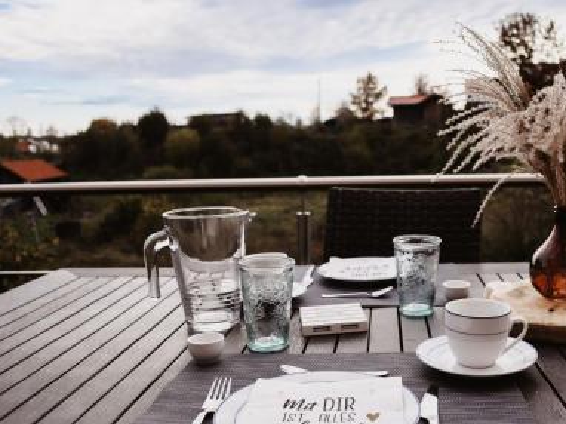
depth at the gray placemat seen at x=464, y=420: 1.05 m
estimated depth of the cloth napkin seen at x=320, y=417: 1.03 m
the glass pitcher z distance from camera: 1.36 m
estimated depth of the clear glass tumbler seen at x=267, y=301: 1.28 m
